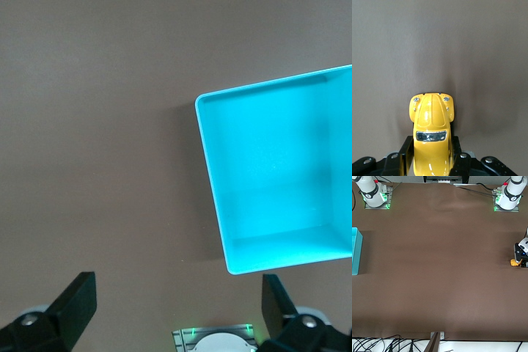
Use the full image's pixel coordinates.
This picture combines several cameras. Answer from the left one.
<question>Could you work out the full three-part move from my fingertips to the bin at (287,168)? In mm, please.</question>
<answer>right by 183 / up by 30 / forward by 389</answer>
